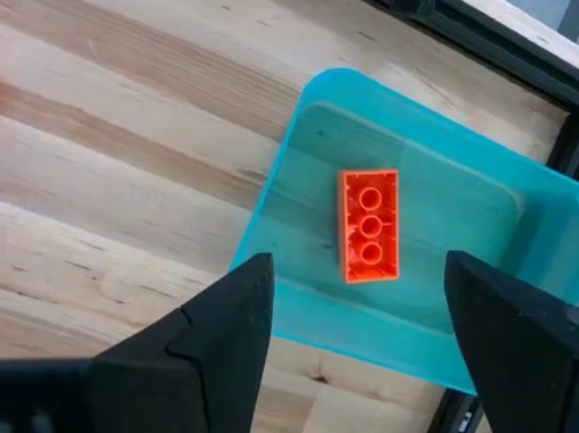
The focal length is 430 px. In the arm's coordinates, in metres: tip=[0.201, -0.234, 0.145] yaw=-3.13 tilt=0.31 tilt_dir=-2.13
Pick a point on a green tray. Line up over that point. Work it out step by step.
Green tray: at (304, 195)
Spot straight below the gripper: (297, 199)
Offset right in the picture ≈ 0.004 m
Offset up in the picture ≈ 0.003 m
Picture right, in the arm's axes = (cos(yaw), sin(yaw)) = (cos(-3.13), sin(-3.13)) = (-1.000, -0.012)
Picture up, in the arm's axes = (-sin(yaw), cos(yaw)) = (0.012, -1.000)
Move = offset right × picture right + offset up × picture up = 0.004 × (-1.000, -0.012) + 0.003 × (0.012, -1.000) = (-0.004, -0.003) m
Goal = tip + move = (0.201, -0.234) + (-0.004, -0.003) = (0.197, -0.237) m
Length of the move = √((-0.004)² + (-0.003)²) = 0.005 m
Lined up before the move (within 0.02 m)? 0.005 < 0.02, so yes
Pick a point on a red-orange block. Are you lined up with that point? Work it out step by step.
Red-orange block: at (368, 225)
Spot straight below the gripper: (297, 199)
Offset right in the picture ≈ 0.041 m
Offset up in the picture ≈ -0.014 m
Picture right, in the arm's axes = (cos(yaw), sin(yaw)) = (cos(-3.13), sin(-3.13)) = (-1.000, -0.012)
Picture up, in the arm's axes = (-sin(yaw), cos(yaw)) = (0.012, -1.000)
Move = offset right × picture right + offset up × picture up = 0.041 × (-1.000, -0.012) + (-0.014) × (0.012, -1.000) = (-0.041, 0.014) m
Goal = tip + move = (0.201, -0.234) + (-0.041, 0.014) = (0.160, -0.220) m
Length of the move = √((-0.041)² + 0.014²) = 0.043 m
Lined up (within 0.02 m)? 0.043 ≥ 0.02, so no
